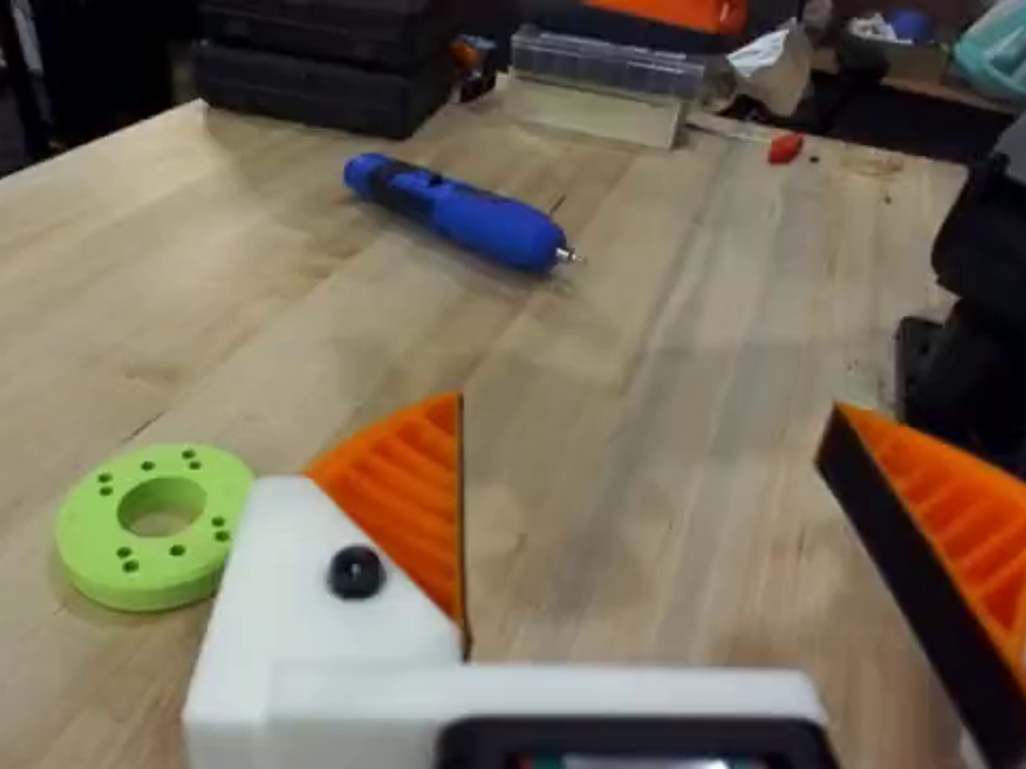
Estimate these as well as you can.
Of the dark screw @ x=358, y=575 and the screwdriver, the one sitting further away is the screwdriver.
The screwdriver is roughly 4 cm across.
The Euclidean distance from the screwdriver @ x=479, y=221 to the dark screw @ x=358, y=575 measures 47 cm.
